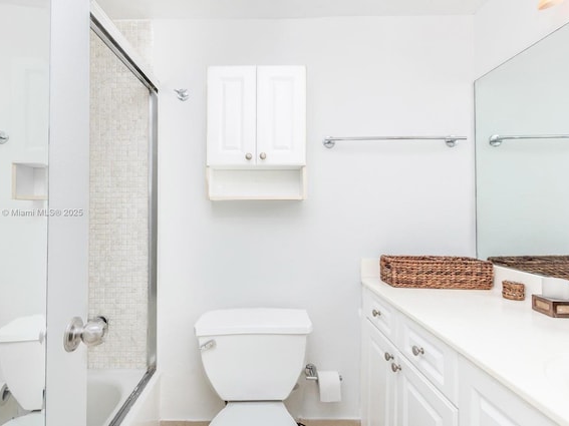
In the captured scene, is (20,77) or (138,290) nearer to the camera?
(20,77)

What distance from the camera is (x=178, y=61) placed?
183 cm

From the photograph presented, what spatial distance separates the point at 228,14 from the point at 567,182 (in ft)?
5.74

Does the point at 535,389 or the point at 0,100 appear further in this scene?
the point at 535,389

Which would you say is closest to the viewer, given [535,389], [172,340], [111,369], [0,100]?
[0,100]

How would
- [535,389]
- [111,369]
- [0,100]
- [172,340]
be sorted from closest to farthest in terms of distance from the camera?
[0,100] < [535,389] < [111,369] < [172,340]

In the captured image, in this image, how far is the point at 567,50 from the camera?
1318 millimetres

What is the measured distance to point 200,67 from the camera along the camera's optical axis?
6.03 feet

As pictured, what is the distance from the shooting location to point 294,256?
184 cm

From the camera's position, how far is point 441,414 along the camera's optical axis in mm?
1030

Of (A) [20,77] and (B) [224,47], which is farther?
(B) [224,47]

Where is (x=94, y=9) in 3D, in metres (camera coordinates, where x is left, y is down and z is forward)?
(0.65, -0.69, 1.13)

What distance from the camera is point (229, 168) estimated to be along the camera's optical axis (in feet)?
5.77

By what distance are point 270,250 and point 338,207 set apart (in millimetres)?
440

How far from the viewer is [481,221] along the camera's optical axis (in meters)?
1.84

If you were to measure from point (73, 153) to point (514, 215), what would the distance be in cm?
177

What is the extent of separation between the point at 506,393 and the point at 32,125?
116cm

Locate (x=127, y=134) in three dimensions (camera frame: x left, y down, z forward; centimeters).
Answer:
(78, -39, 164)

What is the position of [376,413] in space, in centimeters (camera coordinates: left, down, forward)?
(-42, 92, 156)

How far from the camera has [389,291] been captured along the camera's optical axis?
5.09 ft

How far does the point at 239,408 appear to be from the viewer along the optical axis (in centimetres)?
145

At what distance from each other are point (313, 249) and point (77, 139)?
1281 mm

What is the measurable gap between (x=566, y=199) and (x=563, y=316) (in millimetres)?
442
